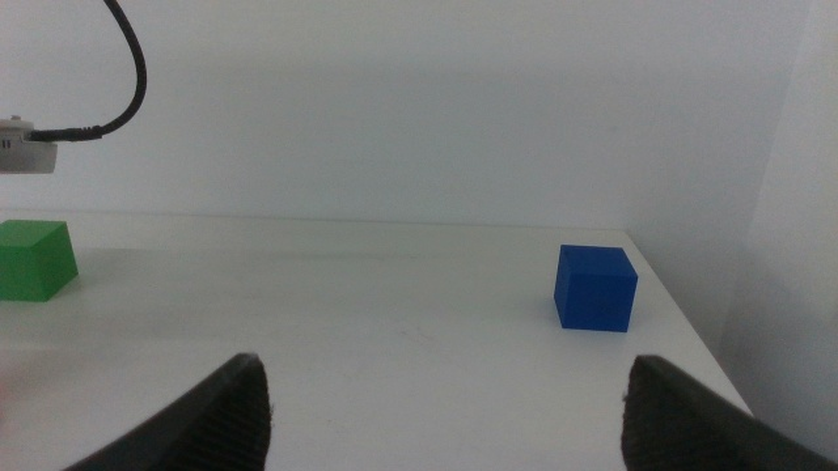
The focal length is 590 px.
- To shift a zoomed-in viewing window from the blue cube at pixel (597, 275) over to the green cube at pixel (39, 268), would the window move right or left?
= left
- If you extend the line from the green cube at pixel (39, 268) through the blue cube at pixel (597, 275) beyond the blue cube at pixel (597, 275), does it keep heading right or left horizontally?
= right
